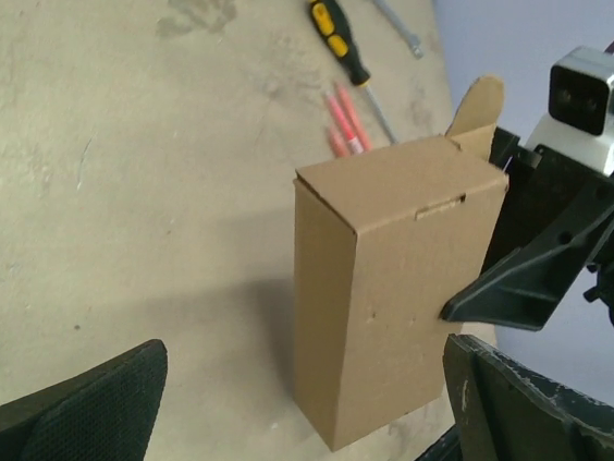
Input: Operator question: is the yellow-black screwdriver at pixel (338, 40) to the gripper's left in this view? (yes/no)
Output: No
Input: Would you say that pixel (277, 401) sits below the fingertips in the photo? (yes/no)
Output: Yes.
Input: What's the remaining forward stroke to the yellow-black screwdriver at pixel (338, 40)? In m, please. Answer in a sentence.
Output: Depth-wise, along the approach, the yellow-black screwdriver at pixel (338, 40) lies in front of the fingers by 0.390 metres.
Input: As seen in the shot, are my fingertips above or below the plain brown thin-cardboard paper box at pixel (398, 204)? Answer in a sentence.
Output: In the shot, the fingertips are below the plain brown thin-cardboard paper box at pixel (398, 204).
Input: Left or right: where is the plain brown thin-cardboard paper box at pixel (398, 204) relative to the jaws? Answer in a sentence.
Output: With respect to the fingers, the plain brown thin-cardboard paper box at pixel (398, 204) is located on the right.
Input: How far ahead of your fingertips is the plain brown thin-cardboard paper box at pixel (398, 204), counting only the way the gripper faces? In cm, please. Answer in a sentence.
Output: The approach depth from the fingertips to the plain brown thin-cardboard paper box at pixel (398, 204) is about 7.2 centimetres.
